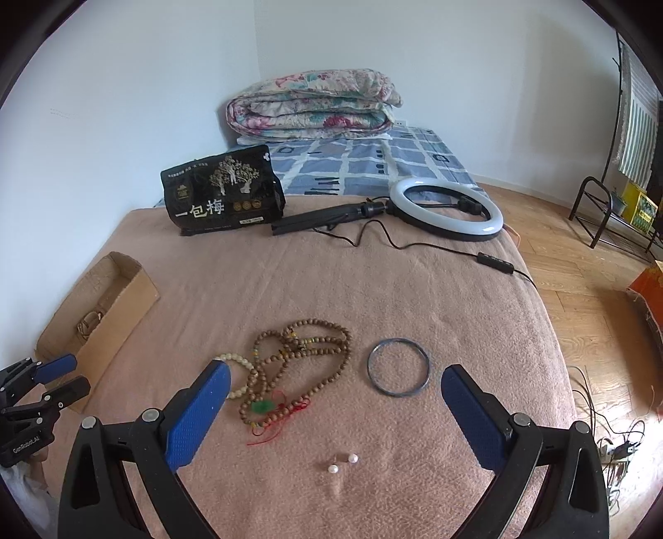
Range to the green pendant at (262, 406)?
Roughly 231 millimeters.
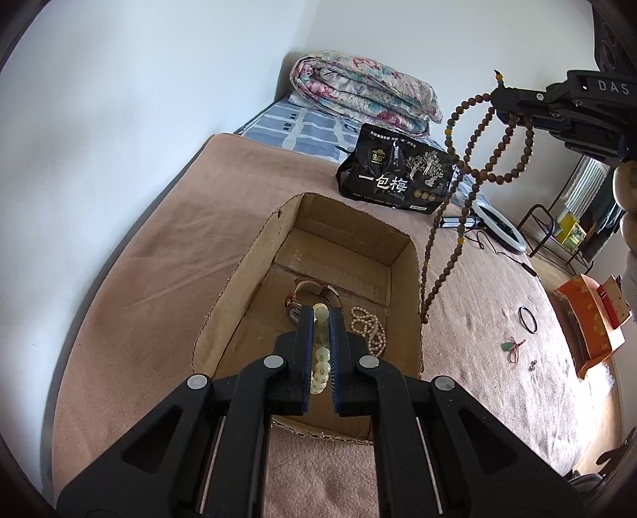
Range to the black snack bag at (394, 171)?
Roughly 443 millimeters.
